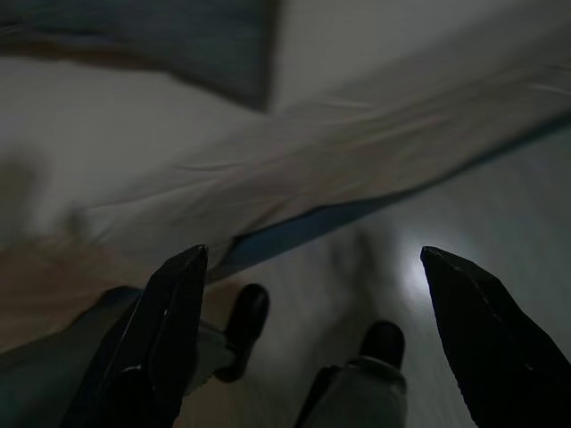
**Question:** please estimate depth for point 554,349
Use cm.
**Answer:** It's 6.9 cm away.

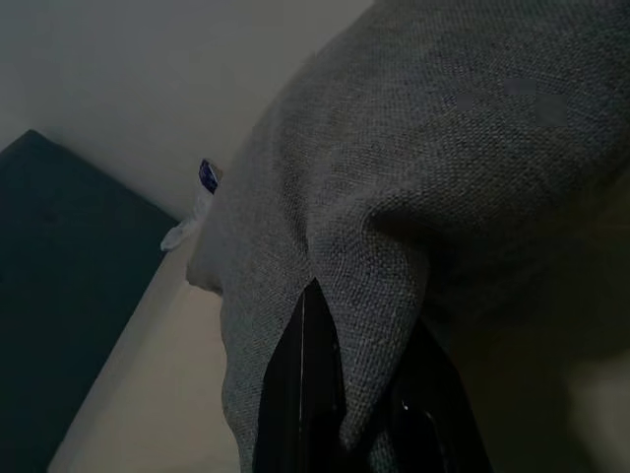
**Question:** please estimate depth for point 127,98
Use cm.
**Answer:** It's 89.7 cm away.

